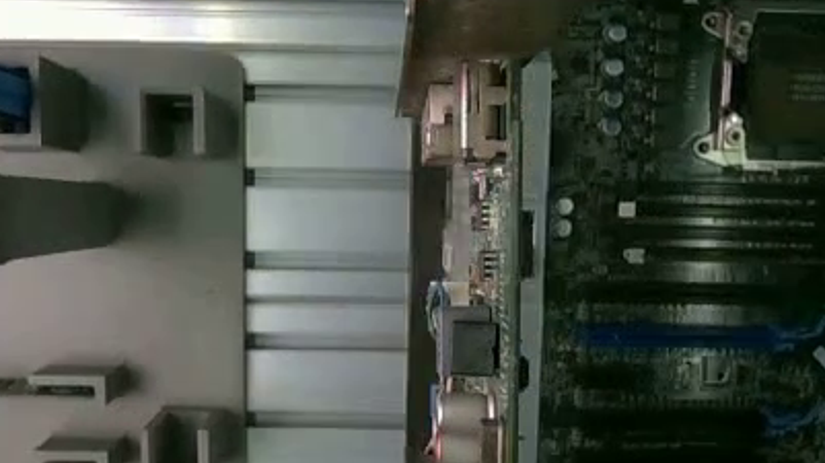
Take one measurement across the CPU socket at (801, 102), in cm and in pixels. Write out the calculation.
Physical span ≈ 7.3 cm
Edge pixels: (801, 5), (801, 167)
Span in the image = 167 - 5 = 162 px
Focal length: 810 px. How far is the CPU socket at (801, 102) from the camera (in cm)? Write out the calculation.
Distance from the camera = focal length * physical span / span in the image = 810 * 7.3 / 162 = 36.5 cm
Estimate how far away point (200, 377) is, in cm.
39.7
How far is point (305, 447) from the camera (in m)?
0.408
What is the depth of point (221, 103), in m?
0.371
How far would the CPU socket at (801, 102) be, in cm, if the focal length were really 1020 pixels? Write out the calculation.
Distance from the camera = focal length * physical span / span in the image = 1020 * 7.3 / 162 = 46.0 cm
